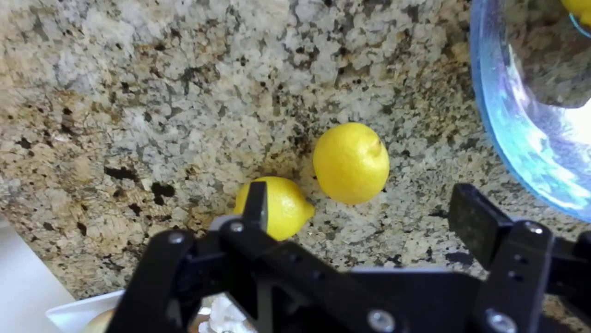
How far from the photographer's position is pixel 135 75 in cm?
27.8

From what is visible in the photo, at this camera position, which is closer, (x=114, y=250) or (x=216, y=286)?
(x=216, y=286)

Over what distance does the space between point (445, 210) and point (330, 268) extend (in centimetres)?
28.4

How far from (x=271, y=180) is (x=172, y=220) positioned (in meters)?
0.13

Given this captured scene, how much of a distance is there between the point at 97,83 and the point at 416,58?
260 millimetres

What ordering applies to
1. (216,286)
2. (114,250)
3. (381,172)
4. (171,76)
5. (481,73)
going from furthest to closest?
(114,250), (171,76), (381,172), (481,73), (216,286)

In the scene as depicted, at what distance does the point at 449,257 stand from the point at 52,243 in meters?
0.43

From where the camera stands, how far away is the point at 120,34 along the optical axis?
0.862ft

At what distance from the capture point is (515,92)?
27.0cm

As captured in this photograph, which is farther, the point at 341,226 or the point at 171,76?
the point at 341,226

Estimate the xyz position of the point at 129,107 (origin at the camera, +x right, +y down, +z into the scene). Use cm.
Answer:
(-14.4, -5.1, 29.2)

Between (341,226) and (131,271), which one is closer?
(341,226)

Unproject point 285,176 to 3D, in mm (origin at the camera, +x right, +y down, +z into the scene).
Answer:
(-12, 9, 322)

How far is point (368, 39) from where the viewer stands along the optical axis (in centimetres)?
26.1

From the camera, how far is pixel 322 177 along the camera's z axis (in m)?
0.27

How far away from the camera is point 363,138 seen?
25.1cm

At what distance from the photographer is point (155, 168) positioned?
0.32 metres

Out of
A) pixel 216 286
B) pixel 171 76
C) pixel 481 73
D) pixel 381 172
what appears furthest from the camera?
pixel 171 76

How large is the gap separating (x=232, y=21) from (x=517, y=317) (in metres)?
0.25

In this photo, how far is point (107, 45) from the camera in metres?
0.27

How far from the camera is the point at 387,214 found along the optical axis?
341mm

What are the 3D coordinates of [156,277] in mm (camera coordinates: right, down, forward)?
(-38, 29, 90)

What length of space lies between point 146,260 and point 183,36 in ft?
0.70
